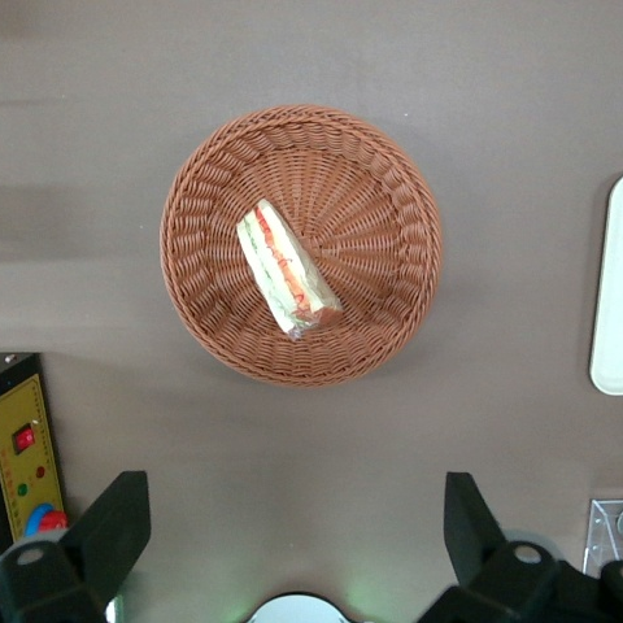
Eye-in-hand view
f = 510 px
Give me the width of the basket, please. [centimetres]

28.8 cm, roughly.

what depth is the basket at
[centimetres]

I'd say 54.5 cm.

